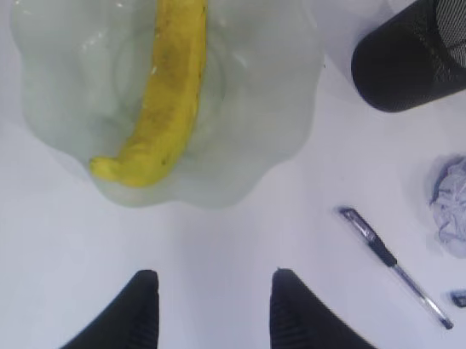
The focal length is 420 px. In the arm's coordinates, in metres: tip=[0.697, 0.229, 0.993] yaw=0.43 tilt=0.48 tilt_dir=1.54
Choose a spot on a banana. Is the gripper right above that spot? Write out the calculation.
Banana: at (148, 157)
Going straight down, the gripper lands at: (150, 245)
Error right in the image ≈ -0.008 m
Error up in the image ≈ 0.061 m
Image right, in the arm's axes = (cos(yaw), sin(yaw)) = (cos(0.43), sin(0.43)) = (0.909, 0.417)
Image up, in the arm's axes = (-sin(yaw), cos(yaw)) = (-0.417, 0.909)
Move = error right * image right + error up * image up = -0.008 * (0.909, 0.417) + 0.061 * (-0.417, 0.909) = (-0.033, 0.052) m
Goal = tip + move = (0.697, 0.229) + (-0.033, 0.052) = (0.664, 0.281) m
Length of the move = sqrt((-0.033)^2 + 0.052^2) = 0.062 m
Lined up (within 0.02 m)? 0.062 >= 0.02, so no
